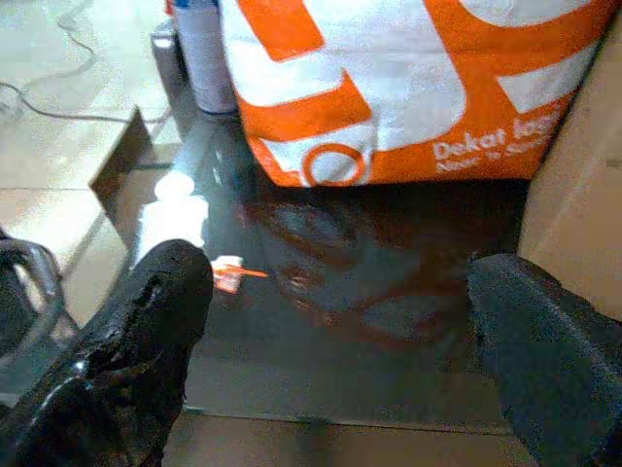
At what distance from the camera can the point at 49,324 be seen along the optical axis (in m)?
0.307

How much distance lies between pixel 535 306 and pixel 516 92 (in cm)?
26.8

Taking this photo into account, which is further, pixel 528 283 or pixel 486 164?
pixel 486 164

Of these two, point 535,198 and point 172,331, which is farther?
point 535,198

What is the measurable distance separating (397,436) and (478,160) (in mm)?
226

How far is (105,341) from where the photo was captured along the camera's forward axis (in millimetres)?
61

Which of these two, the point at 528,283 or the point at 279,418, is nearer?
the point at 528,283

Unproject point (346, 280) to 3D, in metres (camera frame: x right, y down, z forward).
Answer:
(0.032, 0.041, 0.318)

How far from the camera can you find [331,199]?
377 millimetres

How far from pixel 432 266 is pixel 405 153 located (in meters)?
0.097

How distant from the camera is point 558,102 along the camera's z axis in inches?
11.74

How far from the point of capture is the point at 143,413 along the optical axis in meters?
0.066

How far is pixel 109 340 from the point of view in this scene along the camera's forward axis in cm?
6.1

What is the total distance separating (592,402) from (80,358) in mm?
78

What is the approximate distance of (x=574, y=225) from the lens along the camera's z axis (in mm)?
239

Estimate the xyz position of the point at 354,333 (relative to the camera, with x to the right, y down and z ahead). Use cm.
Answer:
(3.5, 7.6, 28.9)

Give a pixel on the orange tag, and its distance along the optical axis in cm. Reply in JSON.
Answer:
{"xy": [231, 272], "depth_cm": 31.8}

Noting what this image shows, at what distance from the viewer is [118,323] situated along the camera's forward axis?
6.4 centimetres
